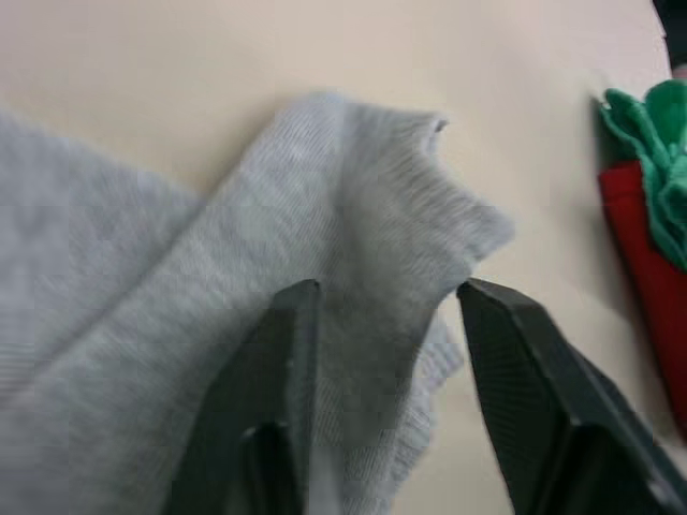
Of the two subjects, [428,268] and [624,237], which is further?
[624,237]

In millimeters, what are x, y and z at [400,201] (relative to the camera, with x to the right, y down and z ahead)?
(14, -14, 105)

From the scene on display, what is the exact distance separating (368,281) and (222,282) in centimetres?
3.4

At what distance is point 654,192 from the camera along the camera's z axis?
0.265 m

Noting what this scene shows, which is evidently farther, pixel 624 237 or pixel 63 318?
pixel 624 237

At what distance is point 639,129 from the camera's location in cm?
29.6

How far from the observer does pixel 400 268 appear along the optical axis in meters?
0.098

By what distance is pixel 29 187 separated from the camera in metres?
0.077

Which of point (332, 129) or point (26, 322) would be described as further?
point (332, 129)

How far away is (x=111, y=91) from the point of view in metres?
0.092

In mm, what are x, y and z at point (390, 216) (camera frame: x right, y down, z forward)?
(11, -10, 104)

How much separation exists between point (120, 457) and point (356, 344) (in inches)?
2.03

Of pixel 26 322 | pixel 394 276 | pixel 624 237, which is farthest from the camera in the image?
pixel 624 237

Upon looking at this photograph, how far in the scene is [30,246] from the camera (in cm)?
7.5

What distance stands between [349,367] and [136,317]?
0.154 feet

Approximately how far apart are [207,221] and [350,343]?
4.3 cm

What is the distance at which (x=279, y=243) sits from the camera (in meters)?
0.101

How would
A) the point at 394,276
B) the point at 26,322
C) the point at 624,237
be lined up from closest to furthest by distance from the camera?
the point at 26,322
the point at 394,276
the point at 624,237

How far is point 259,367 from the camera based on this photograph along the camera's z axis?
2.56 inches

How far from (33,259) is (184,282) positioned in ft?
0.085

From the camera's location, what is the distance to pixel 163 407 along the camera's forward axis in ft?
0.256

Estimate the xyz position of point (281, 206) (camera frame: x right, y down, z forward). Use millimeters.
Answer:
(-15, -12, 104)
